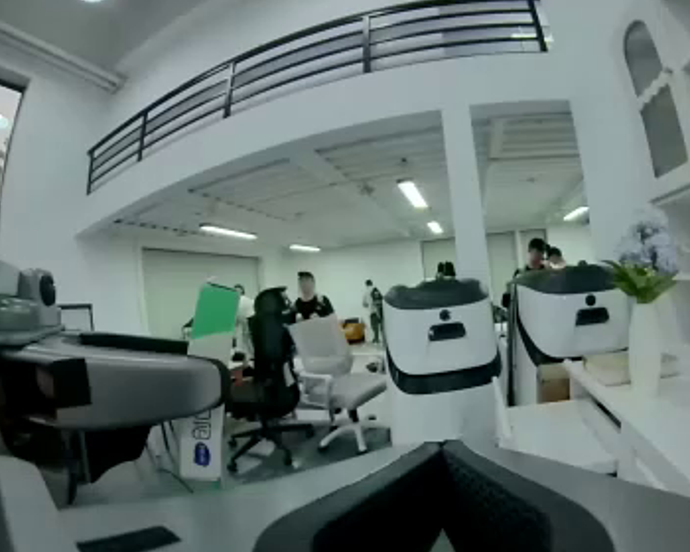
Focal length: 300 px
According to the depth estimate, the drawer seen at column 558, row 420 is 70 centimetres from the camera.
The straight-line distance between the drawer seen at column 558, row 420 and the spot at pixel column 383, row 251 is 435 centimetres.
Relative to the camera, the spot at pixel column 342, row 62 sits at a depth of 260 centimetres.
